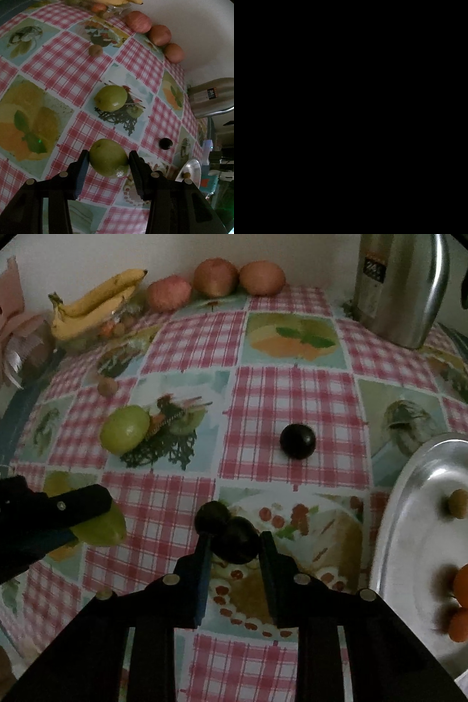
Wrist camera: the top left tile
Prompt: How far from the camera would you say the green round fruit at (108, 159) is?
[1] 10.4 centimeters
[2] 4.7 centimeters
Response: 1

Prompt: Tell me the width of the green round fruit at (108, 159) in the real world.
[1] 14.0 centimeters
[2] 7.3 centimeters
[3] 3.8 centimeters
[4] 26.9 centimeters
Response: 3

